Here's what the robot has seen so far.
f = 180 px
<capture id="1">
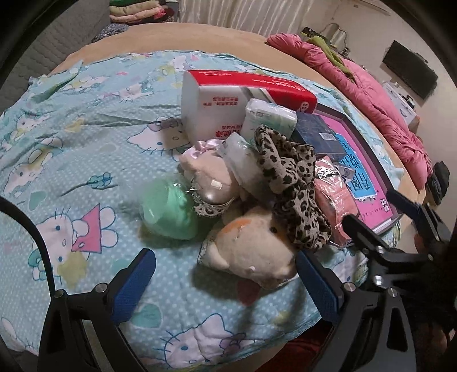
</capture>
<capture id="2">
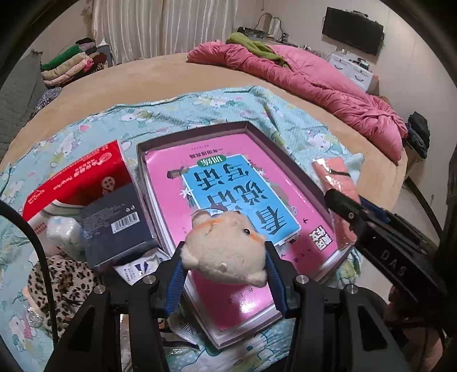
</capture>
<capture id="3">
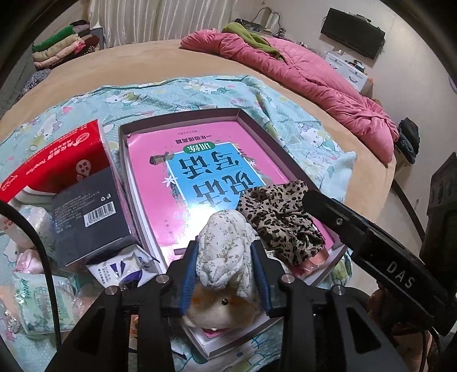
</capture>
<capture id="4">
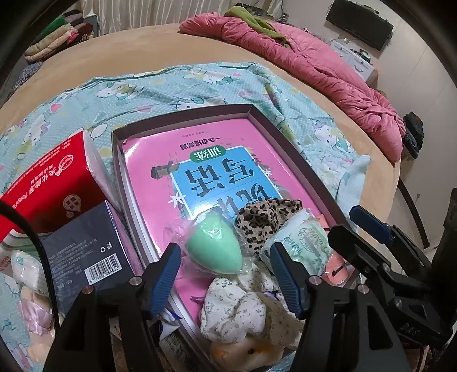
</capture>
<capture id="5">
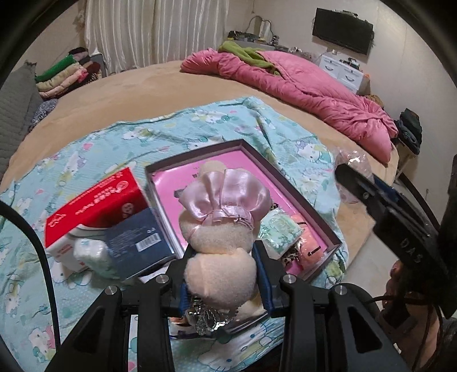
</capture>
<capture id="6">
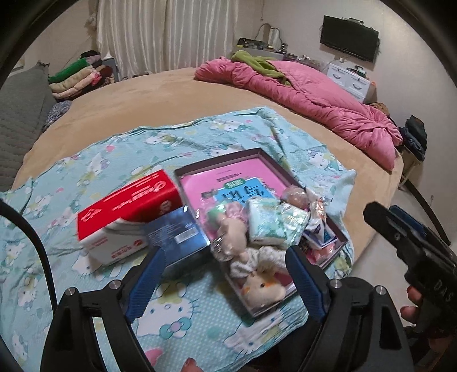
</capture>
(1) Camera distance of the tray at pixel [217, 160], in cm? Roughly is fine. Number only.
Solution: 39
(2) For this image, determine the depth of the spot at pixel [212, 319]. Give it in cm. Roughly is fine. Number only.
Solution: 21
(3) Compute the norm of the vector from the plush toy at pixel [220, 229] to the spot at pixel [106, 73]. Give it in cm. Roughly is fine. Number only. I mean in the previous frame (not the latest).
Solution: 279
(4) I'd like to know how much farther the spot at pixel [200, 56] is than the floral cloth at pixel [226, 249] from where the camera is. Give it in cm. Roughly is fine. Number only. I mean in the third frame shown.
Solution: 55
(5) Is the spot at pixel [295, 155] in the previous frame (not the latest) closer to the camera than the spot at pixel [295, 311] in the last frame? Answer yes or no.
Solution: no
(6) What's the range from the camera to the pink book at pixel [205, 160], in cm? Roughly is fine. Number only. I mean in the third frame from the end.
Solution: 22
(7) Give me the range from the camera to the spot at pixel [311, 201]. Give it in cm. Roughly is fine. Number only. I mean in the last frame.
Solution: 29
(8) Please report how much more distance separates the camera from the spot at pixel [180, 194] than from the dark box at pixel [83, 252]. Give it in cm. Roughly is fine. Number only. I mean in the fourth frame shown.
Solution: 10
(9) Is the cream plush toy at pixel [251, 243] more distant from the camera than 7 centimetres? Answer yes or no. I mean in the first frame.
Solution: yes
